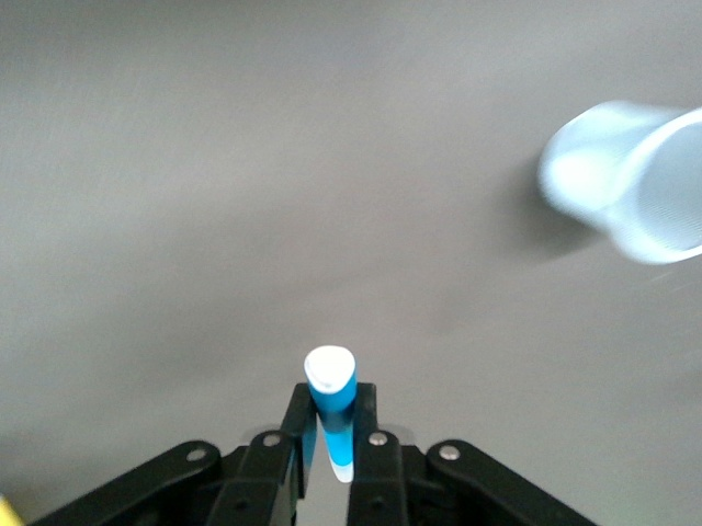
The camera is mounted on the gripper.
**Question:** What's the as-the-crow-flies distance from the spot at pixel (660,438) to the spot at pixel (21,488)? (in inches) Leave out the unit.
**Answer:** 26.0

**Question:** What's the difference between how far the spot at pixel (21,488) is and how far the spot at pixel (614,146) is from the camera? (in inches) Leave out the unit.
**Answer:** 5.5

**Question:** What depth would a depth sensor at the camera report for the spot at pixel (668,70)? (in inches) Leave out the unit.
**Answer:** 12.4

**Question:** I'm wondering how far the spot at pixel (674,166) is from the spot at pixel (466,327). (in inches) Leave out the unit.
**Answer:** 7.8

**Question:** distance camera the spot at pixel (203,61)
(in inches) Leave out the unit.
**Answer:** 11.3

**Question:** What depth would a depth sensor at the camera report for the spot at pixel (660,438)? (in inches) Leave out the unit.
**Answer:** 18.0

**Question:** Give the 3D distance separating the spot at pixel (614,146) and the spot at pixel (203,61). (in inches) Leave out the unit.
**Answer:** 10.9

